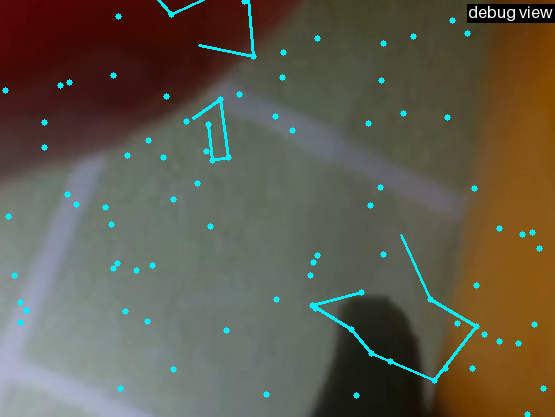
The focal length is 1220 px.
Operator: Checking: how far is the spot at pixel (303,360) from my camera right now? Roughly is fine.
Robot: ~140 millimetres
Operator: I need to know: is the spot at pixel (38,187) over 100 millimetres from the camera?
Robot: Yes
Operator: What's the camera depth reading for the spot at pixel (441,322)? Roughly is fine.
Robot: ~135 millimetres
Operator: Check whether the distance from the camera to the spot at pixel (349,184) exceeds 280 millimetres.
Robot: No
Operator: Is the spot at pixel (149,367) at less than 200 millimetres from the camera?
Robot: Yes
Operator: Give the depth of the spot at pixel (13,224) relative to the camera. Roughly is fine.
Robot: ~140 millimetres
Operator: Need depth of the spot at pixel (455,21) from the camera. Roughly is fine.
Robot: ~126 millimetres
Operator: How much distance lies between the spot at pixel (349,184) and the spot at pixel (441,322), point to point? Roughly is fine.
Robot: ~18 millimetres
